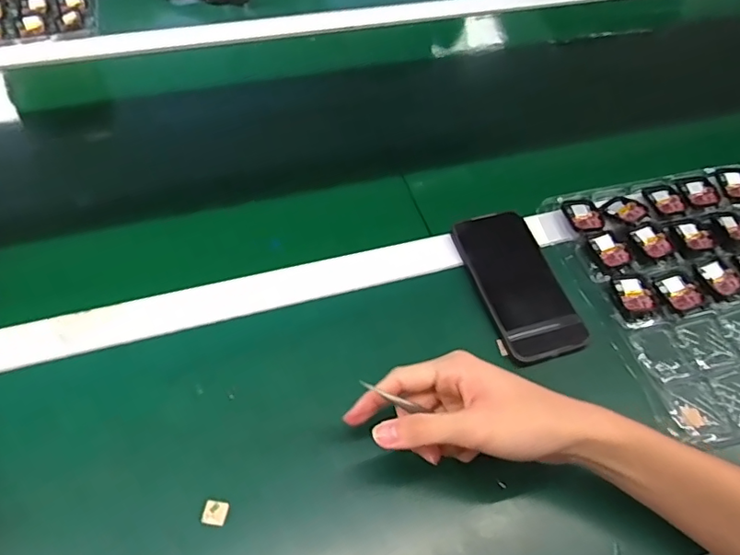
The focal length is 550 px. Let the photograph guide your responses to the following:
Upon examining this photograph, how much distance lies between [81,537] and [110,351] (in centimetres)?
14.3

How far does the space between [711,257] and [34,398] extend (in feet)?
2.045

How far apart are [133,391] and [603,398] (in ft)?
1.289

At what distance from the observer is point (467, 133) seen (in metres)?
2.059

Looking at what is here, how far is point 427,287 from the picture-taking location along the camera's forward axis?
52.2 centimetres

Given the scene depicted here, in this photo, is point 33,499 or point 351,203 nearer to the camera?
point 33,499

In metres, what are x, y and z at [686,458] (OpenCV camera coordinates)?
(0.213, 0.122, 0.359)

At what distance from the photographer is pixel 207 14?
0.852 meters

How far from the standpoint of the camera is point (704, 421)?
1.451 feet

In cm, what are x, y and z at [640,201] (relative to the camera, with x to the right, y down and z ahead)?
(29.3, -8.3, 58.5)

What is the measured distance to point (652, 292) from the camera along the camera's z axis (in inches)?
19.89

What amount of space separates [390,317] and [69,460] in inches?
10.97

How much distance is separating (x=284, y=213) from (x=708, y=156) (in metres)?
0.670

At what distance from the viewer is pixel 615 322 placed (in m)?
0.494

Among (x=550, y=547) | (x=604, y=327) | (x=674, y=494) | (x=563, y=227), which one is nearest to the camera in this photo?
(x=674, y=494)

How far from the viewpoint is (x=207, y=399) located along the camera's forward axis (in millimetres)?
458

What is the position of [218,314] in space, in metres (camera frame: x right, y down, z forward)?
(-0.136, 0.033, 0.507)

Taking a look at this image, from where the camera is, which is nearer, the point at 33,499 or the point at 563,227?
the point at 33,499

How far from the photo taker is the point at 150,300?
0.515 metres

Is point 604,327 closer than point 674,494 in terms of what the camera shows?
No

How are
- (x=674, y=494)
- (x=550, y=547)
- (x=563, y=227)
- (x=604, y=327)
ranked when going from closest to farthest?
(x=674, y=494) < (x=550, y=547) < (x=604, y=327) < (x=563, y=227)

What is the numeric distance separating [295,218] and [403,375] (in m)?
0.275

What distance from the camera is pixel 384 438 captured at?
0.372 meters
